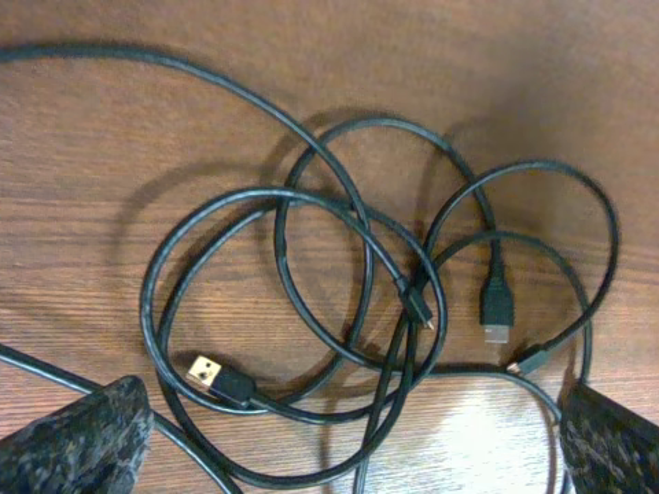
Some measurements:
Prompt: how far do I still have to push forward to be even with the small plug @ (228,384)
A rough figure will do.
Response: Roughly 9 cm.

Prompt: How far does the small plug @ (228,384) sit to either side of the jaws? A rough figure will do.
Response: Maybe 7 cm left.

